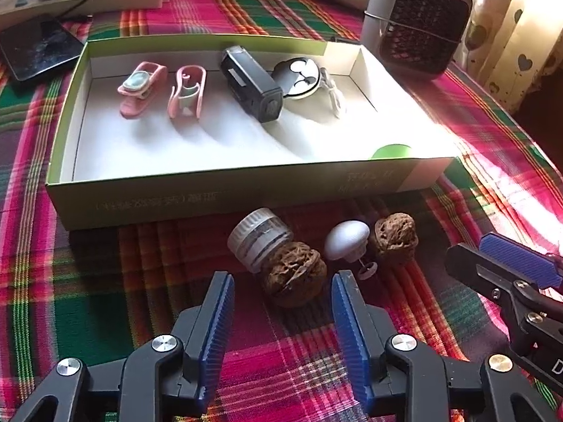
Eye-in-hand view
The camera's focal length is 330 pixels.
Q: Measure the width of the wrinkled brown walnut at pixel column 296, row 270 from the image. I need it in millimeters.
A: I'd say 29 millimeters.
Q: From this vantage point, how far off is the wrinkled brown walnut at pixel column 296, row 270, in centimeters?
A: Somewhere near 13.9 centimeters.
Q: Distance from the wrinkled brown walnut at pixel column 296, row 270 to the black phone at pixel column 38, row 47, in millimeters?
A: About 312 millimeters.
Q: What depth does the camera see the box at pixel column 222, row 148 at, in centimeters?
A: It's 20.4 centimeters away.
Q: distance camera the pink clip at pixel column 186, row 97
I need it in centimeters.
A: Looks like 20.9 centimeters.
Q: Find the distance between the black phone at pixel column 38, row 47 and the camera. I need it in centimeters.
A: Maybe 22.8 centimeters.
